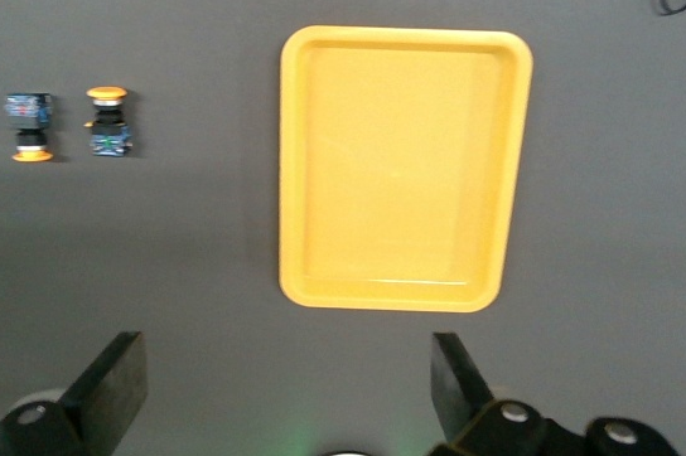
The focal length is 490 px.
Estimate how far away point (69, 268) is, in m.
0.638
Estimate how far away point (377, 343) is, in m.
0.649
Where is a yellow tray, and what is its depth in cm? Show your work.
Position in the image: (401, 120)
Edge pixels: (398, 309), (407, 29)
Span in pixels = √((407 − 398)² + (309 − 29)²) = 280 px
Actual span ≈ 33.2 cm
Depth = focal length × actual span ÷ span in pixels = 490 × 33.2 ÷ 280 = 58.1 cm
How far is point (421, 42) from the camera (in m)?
0.513
